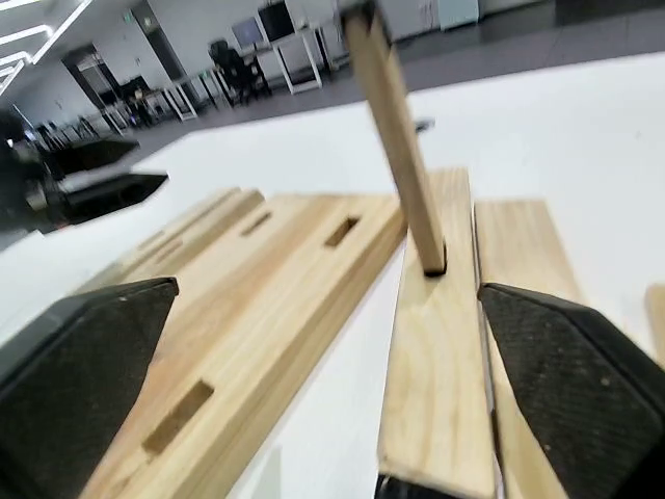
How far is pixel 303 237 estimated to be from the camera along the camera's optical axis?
0.218 metres

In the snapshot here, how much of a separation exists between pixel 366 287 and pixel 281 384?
0.073 metres

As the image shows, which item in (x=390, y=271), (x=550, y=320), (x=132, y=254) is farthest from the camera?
(x=132, y=254)

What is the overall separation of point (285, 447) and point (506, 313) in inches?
4.17

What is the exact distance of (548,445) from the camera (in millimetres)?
66

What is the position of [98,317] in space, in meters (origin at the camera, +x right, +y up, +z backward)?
(-0.047, -0.010, -0.064)

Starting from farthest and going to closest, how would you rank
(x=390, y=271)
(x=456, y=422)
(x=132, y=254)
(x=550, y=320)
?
(x=132, y=254) → (x=390, y=271) → (x=456, y=422) → (x=550, y=320)

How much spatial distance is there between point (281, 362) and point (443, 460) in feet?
0.255

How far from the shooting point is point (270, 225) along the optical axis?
24.9 centimetres

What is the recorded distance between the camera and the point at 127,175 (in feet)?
0.764

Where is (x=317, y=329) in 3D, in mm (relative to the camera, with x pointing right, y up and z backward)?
(-7, -31, -160)

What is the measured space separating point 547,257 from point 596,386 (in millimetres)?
110

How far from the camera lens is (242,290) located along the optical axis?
0.634 ft

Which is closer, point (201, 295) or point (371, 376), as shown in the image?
point (371, 376)

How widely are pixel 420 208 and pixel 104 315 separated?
0.101 m

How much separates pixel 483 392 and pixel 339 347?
7.6cm

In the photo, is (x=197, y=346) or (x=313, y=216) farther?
(x=313, y=216)

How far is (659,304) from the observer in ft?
0.411

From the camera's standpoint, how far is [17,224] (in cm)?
21.3

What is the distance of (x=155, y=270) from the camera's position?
254 millimetres

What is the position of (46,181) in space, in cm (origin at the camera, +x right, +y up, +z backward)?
(-19.7, 6.0, -21.7)

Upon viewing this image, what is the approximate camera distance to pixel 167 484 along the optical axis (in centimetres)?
11.5

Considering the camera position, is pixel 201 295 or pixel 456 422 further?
pixel 201 295
